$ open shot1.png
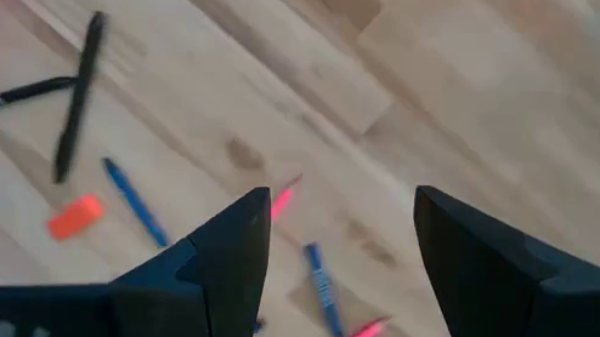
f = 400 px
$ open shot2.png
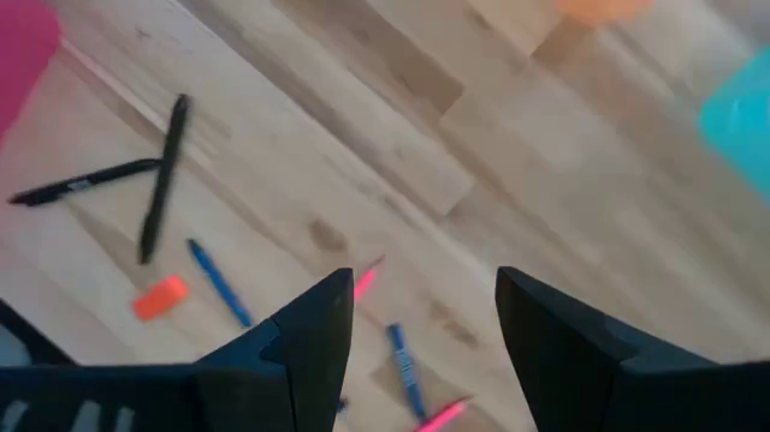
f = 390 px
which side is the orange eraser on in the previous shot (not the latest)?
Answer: Left.
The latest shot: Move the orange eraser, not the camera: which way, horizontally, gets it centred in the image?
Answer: Right.
